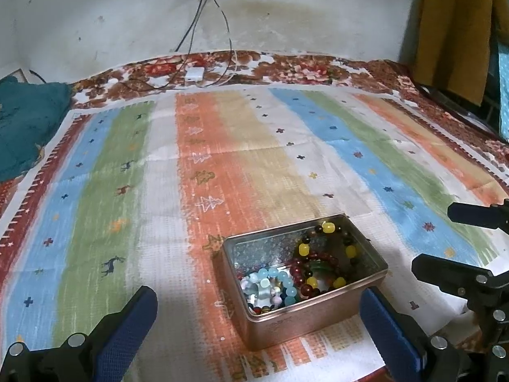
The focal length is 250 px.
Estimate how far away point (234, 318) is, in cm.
24.7
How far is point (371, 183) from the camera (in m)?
0.437
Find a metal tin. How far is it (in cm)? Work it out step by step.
Location: (243, 255)
Opposite edges: (286, 225), (321, 328)
Span in the image = sqrt((321 - 286)^2 + (328 - 225)^2) = 109 px
True span: about 11.2 cm
Depth = focal length * true span / span in the image = 250 * 11.2 / 109 = 25.7 cm
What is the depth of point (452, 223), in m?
0.359
